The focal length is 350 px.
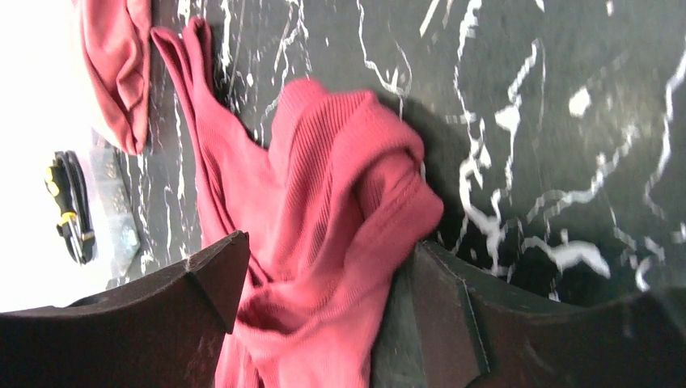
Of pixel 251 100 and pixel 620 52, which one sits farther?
pixel 251 100

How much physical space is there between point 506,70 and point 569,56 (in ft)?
0.060

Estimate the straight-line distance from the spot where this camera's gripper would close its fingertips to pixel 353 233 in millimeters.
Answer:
13

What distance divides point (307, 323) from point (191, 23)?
0.742ft

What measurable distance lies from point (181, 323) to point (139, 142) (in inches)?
14.22

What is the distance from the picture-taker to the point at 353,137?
137mm

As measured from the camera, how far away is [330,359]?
0.171m

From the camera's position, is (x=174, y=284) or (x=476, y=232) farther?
(x=476, y=232)

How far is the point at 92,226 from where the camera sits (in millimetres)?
440

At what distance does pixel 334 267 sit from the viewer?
0.513ft

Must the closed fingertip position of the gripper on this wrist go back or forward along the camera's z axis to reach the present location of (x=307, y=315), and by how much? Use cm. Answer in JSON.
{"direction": "forward", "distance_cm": 2.5}

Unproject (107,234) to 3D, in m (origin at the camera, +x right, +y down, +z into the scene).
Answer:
(-0.297, 0.047, 0.436)

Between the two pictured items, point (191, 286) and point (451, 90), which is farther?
point (451, 90)

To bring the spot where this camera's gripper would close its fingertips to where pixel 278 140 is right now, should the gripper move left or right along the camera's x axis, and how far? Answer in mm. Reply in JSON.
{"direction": "left", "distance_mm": 23}

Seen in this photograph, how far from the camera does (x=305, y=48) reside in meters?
0.189

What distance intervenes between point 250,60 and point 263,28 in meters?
0.023

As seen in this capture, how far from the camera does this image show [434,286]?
0.346 feet

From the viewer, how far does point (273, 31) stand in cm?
20.7

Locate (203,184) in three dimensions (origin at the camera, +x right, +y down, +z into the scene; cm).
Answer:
(-10.5, -1.0, 26.2)

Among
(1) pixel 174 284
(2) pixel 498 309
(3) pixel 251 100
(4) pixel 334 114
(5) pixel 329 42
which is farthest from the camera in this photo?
(3) pixel 251 100

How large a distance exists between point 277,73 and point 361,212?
11.0 cm

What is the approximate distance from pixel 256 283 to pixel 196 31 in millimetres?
186

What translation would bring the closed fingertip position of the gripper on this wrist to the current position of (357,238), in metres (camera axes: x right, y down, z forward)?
(0.014, -0.001, -0.004)

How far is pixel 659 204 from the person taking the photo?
3.74 inches

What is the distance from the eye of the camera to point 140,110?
0.369 meters

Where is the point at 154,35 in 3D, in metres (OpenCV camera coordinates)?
(-0.137, -0.117, 0.251)

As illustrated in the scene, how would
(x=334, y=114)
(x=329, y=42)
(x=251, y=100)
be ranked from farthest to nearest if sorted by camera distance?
(x=251, y=100) > (x=329, y=42) > (x=334, y=114)
